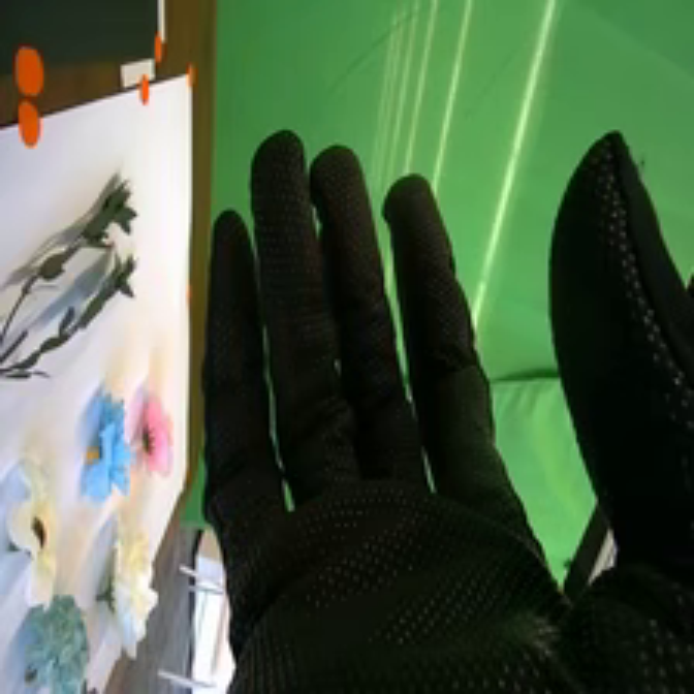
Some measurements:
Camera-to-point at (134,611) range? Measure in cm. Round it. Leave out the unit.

34

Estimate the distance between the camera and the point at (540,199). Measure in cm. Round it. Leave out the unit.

72

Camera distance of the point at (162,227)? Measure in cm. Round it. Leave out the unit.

39

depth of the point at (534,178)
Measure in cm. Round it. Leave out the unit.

71

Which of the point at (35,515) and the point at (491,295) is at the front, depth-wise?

point at (35,515)

